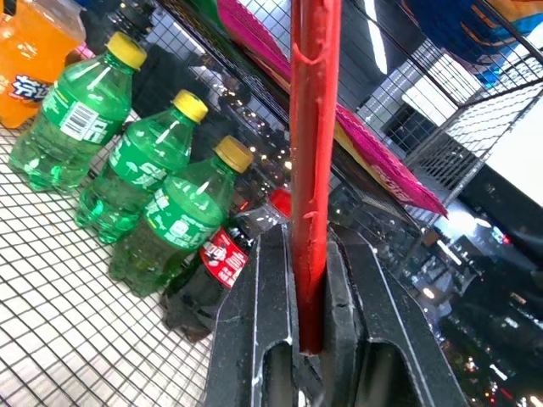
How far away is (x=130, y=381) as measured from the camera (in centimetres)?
23.1

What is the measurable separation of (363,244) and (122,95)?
28.0 centimetres

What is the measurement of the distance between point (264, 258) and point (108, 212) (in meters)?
0.27

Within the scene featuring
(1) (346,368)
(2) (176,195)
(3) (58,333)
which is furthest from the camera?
(2) (176,195)

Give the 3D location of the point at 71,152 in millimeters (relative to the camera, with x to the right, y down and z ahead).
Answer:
(-171, -45, 292)

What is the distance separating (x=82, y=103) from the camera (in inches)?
10.83

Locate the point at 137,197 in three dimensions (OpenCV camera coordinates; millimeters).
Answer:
(-116, -5, 302)

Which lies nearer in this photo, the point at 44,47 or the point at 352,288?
the point at 352,288

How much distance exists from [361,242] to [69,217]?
0.31m

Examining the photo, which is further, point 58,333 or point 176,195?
point 176,195

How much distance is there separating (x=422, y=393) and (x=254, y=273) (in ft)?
0.12

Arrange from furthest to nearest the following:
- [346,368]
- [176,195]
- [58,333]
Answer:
[176,195], [58,333], [346,368]

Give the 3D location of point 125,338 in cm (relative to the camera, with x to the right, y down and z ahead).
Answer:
(-10.9, 10.6, 25.8)

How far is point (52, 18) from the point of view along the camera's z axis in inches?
12.23

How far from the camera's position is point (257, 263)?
76mm

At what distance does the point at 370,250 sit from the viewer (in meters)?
0.08

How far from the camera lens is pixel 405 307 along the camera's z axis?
66mm

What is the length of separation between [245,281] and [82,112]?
27.0 cm

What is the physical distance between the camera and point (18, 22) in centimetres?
30.5

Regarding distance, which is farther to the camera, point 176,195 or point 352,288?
point 176,195

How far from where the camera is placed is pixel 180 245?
281 millimetres

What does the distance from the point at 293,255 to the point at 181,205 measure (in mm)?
212

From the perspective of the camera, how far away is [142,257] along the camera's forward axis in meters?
0.28
